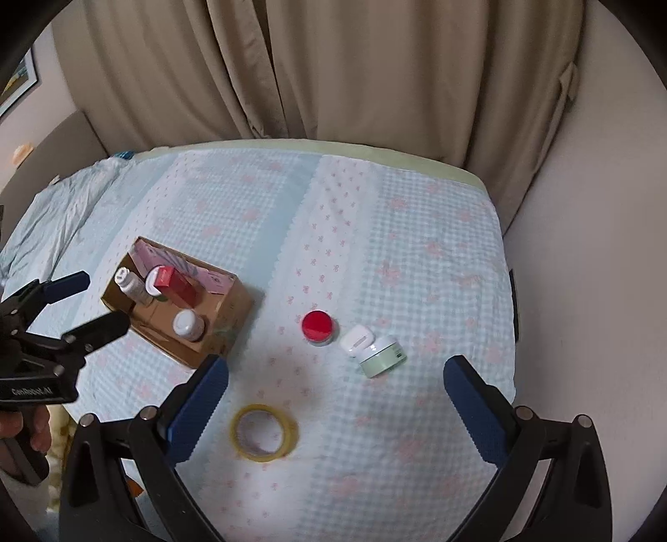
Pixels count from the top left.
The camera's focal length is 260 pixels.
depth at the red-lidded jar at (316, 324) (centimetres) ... 40.2
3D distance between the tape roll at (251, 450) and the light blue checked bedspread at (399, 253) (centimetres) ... 44.5
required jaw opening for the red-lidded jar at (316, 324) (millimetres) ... 51
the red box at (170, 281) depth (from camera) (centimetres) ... 38.9
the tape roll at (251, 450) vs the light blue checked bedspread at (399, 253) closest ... tape roll
